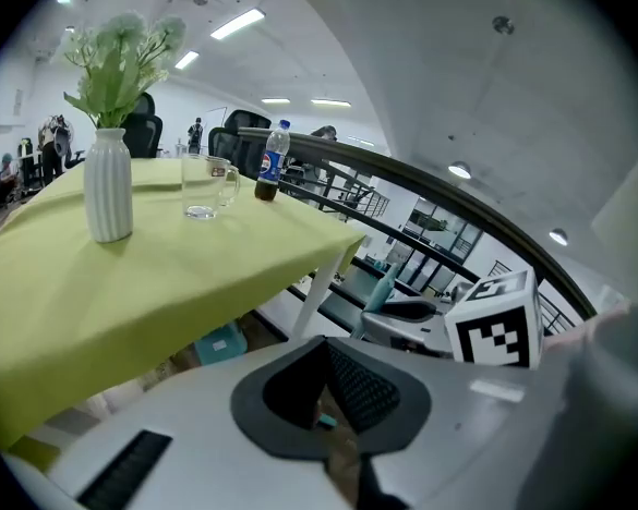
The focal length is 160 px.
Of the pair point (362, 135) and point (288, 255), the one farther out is point (362, 135).
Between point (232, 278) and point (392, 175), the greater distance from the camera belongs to point (392, 175).
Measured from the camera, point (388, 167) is 50.3 centimeters away.
